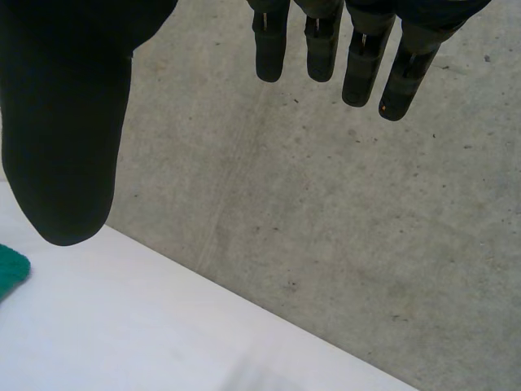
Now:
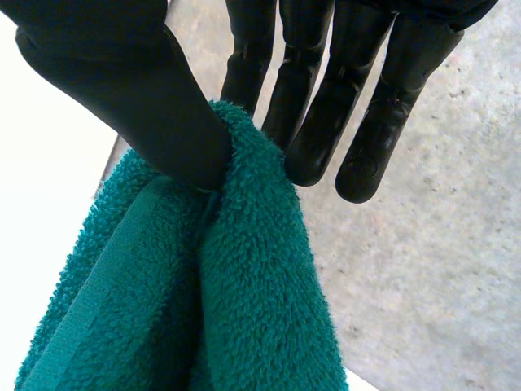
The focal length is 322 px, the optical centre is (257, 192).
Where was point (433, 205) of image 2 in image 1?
[357, 156]
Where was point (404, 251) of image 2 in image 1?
[334, 203]
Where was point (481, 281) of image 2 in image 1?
[403, 224]
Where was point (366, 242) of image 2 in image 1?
[298, 198]
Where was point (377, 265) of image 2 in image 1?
[309, 219]
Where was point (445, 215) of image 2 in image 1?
[369, 164]
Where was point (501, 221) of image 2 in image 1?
[417, 166]
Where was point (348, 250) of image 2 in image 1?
[281, 207]
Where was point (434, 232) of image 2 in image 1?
[359, 182]
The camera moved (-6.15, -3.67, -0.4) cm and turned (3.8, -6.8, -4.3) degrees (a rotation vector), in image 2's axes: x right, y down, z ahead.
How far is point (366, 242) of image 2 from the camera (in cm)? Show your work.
In image 1: (298, 198)
Lens distortion: small
Corrected for the turn = (298, 198) rotated by (-3.8, 6.8, 4.3) degrees = (336, 224)
Shift in x = 336 - 366 = -30 px
Pixels from centre = 336 - 257 = 79 px
Depth = (focal length · move right - pixels from centre · move ahead) / shift = (322 · (-6.15) - 79 · (-0.4)) / (-30) = (-1980.3 - (-31.6)) / (-30) = -1948.7 / (-30) = 65.0 cm
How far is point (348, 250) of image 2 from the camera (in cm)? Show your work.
In image 1: (281, 207)
Lens distortion: small
Corrected for the turn = (281, 207) rotated by (-3.8, 6.8, 4.3) degrees = (318, 232)
Shift in x = 318 - 348 = -30 px
Pixels from centre = 318 - 257 = 61 px
Depth = (focal length · move right - pixels from centre · move ahead) / shift = (322 · (-6.15) - 61 · (-0.4)) / (-30) = (-1980.3 - (-24.4)) / (-30) = -1955.9 / (-30) = 65.2 cm
